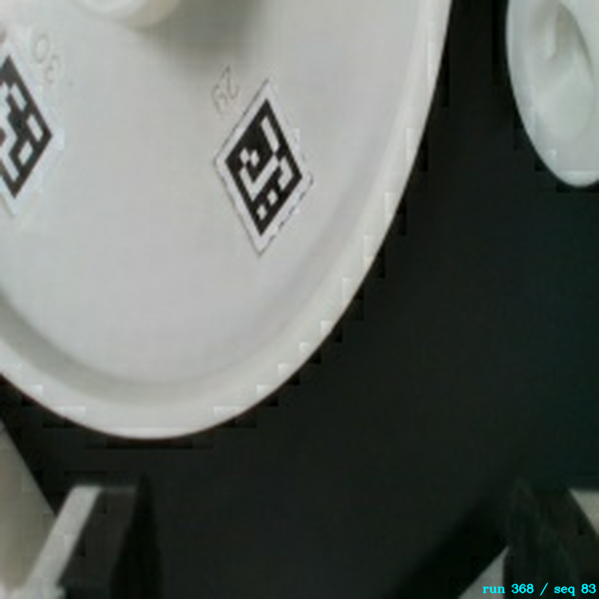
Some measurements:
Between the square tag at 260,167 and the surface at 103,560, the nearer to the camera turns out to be the surface at 103,560.
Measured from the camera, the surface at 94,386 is 16.4 centimetres away.
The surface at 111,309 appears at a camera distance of 16.3 centimetres.
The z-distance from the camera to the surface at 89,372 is 16.6 centimetres.
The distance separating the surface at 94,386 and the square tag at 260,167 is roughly 8.0 centimetres.
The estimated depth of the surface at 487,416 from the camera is 17.4 centimetres.
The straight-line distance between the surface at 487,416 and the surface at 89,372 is 16.0 centimetres.
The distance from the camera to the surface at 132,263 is 16.0 centimetres.
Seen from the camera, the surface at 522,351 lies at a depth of 16.9 centimetres.
